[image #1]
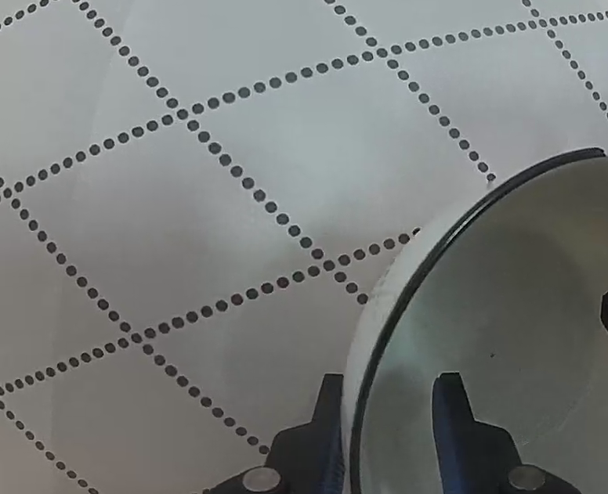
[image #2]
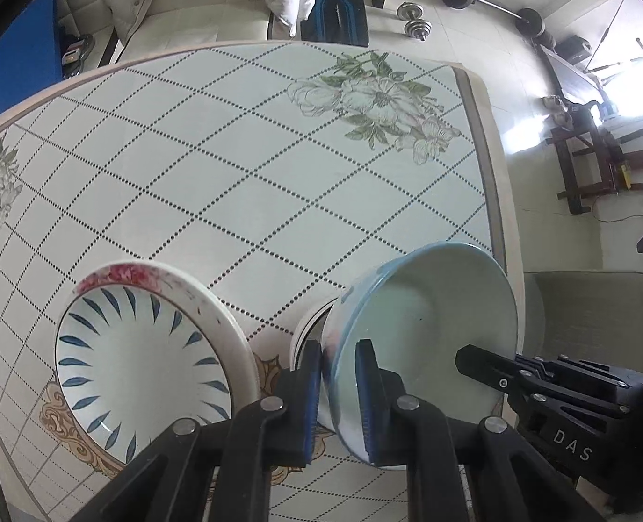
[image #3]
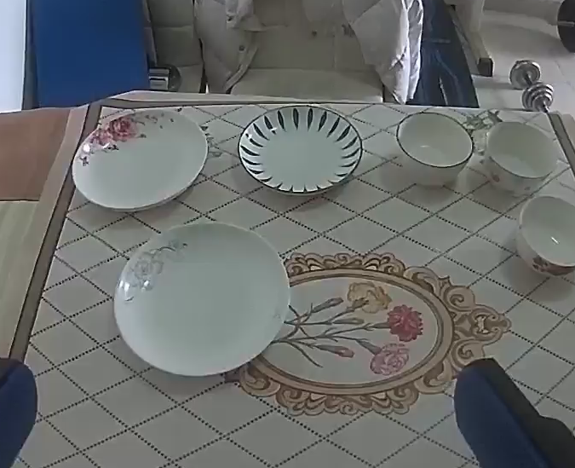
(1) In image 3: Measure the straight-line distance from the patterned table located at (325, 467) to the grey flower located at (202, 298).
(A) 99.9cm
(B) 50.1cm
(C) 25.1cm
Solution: C
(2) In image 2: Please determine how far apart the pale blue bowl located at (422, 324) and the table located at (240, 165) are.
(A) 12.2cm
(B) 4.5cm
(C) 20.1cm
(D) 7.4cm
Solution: C
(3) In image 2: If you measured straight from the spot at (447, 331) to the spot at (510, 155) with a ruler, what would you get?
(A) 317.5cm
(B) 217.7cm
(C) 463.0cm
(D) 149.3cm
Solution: D
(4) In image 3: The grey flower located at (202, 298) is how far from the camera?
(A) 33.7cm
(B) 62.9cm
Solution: B
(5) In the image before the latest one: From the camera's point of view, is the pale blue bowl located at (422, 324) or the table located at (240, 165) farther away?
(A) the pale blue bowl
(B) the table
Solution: B
